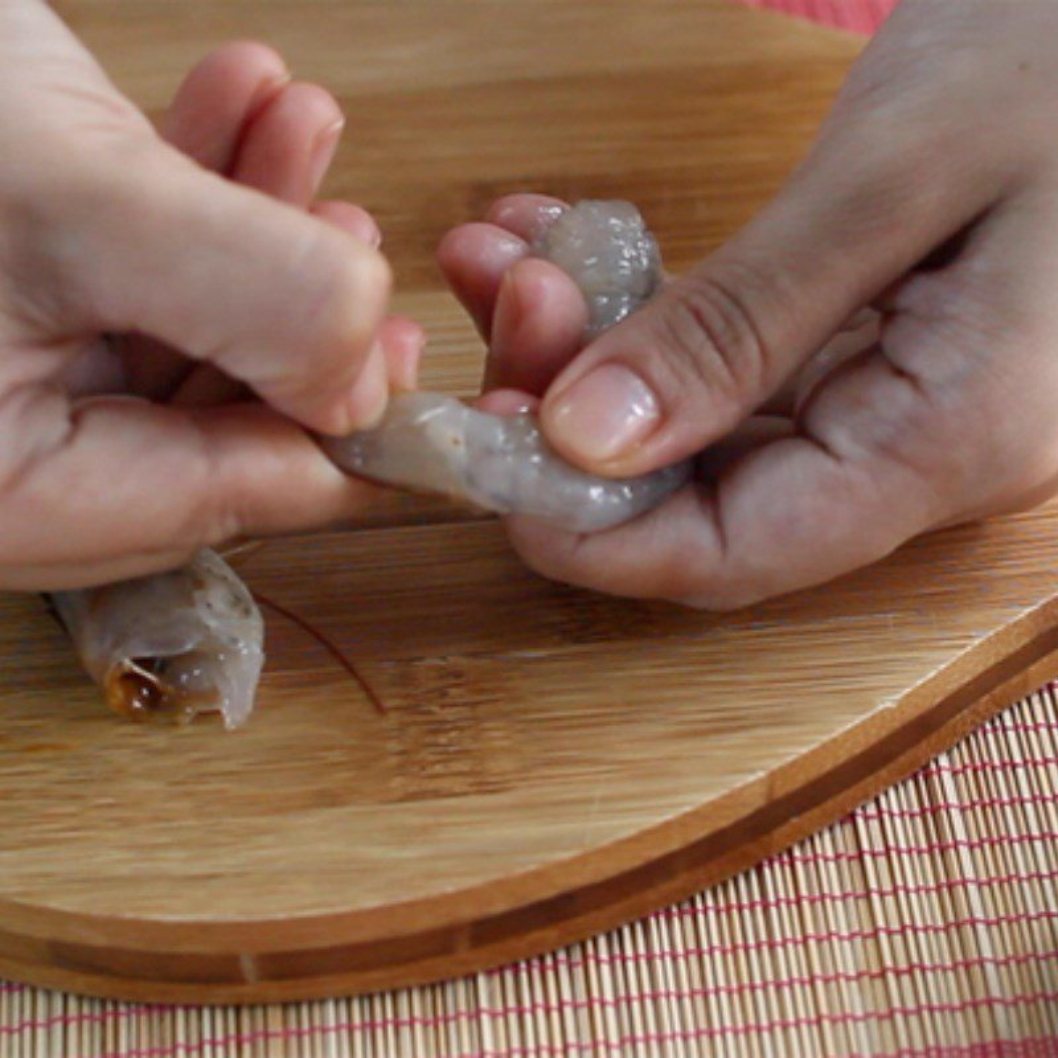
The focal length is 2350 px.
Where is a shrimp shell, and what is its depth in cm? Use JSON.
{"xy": [169, 643], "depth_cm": 35.4}
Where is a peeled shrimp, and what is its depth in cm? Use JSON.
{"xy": [519, 442], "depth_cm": 34.9}
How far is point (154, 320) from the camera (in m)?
0.315
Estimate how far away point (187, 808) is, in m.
0.351
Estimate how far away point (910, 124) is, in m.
0.368
